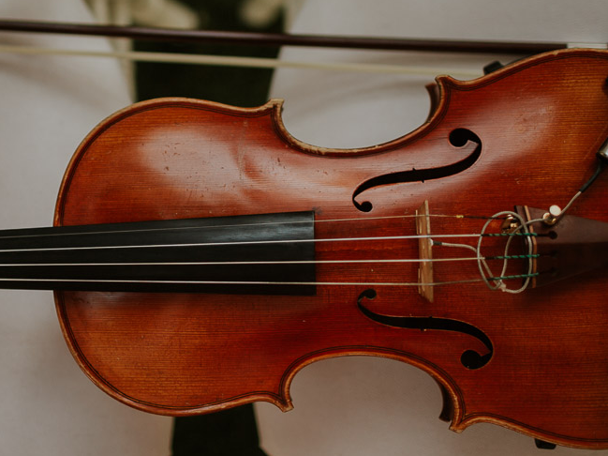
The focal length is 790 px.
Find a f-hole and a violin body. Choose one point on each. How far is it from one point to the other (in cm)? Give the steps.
F-hole: at (432, 325), depth ≈ 40.3 cm
Violin body: at (395, 320), depth ≈ 40.7 cm
Gap in the image plane ≈ 1.8 cm
Depth gap = 40.7 − 40.3 = 0.4 cm
Total distance = √(gap in the image plane² + depth gap²) = √(1.8² + 0.4²) = 1.8 cm
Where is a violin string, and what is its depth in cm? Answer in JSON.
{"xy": [176, 244], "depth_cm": 40.2}
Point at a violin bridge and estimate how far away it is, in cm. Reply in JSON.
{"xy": [424, 254], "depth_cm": 39.9}
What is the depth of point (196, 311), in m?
0.413
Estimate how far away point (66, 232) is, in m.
0.404
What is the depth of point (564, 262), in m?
0.392
